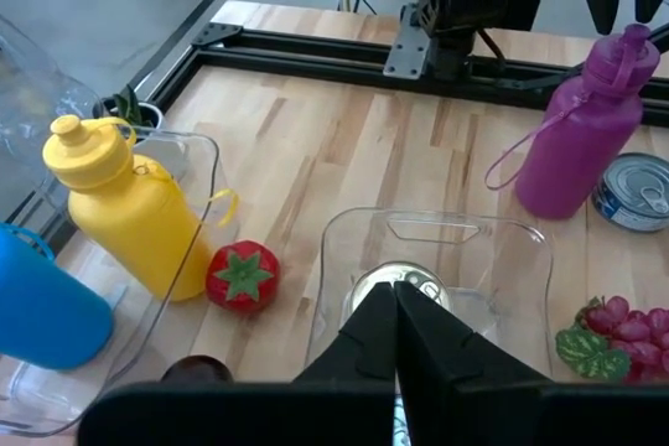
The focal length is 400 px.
Does the yellow bottle stretch wider than 6.1 inches?
A: Yes
B: No
B

need width of the red tomato
A: 0.9 inches
B: 2.4 inches
C: 1.4 inches
B

Which is at a greater distance from the camera, the can @ x=642, y=196 or the yellow bottle?
A: the yellow bottle
B: the can
B

